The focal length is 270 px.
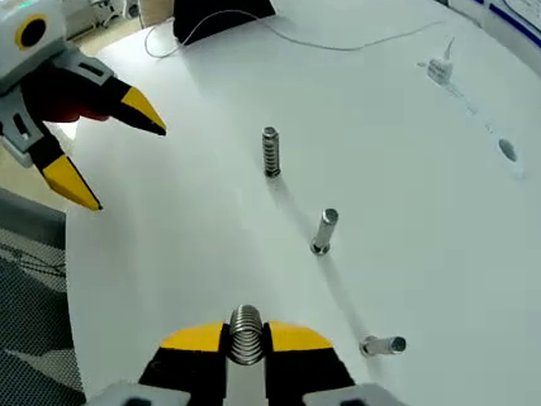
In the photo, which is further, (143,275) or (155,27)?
(155,27)

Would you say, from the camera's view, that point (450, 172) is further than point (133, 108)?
Yes

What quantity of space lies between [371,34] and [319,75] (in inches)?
8.50

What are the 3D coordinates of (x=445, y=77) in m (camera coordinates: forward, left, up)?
(0.329, -0.289, 0.199)

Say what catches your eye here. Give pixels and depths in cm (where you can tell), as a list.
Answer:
- table [204, 87]: 35.2 cm
- spring [242, 333]

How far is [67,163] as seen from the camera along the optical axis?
0.14 meters

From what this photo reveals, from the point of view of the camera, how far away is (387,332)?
0.604 ft

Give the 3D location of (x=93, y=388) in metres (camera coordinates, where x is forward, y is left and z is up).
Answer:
(0.157, 0.155, -0.172)

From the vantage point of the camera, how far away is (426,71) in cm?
36.3

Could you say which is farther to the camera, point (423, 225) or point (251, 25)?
point (251, 25)

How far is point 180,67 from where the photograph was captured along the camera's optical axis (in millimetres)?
393

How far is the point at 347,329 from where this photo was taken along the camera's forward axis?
0.19m

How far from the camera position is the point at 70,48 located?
14.9 cm

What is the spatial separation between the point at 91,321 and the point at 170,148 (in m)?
0.21

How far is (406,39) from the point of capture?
0.43 meters

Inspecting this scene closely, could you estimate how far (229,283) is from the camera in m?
0.21

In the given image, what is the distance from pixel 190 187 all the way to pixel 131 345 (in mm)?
166

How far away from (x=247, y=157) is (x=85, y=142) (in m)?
0.25
